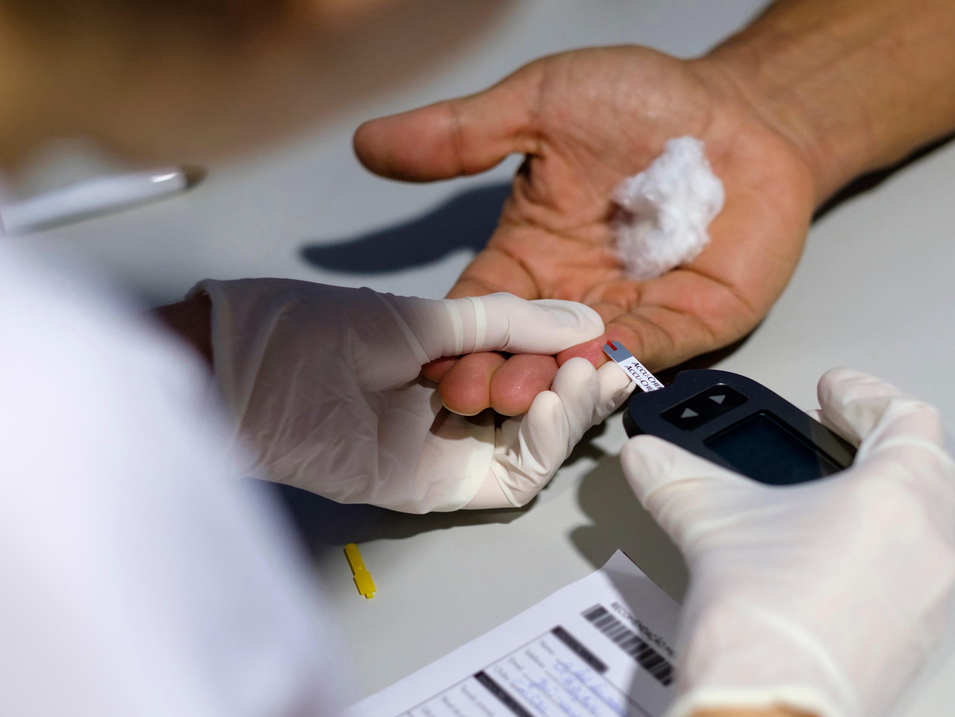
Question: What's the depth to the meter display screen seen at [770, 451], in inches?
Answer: 11.3 in

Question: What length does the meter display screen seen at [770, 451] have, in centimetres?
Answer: 3.8 cm

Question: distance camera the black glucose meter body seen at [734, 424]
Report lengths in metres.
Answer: 0.293 m

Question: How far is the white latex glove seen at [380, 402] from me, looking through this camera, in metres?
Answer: 0.315 m

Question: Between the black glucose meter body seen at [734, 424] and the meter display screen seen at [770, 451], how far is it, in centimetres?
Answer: 1.3 cm

